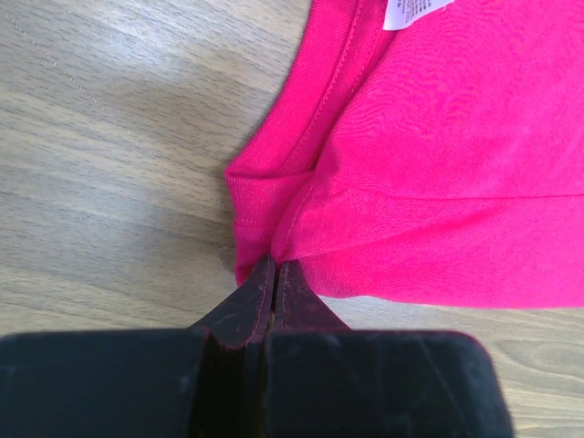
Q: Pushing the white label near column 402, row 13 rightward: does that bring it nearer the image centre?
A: No
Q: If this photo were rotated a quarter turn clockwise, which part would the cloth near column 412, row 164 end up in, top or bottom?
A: Bottom
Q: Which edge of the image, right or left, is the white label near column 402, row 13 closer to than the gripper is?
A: Right
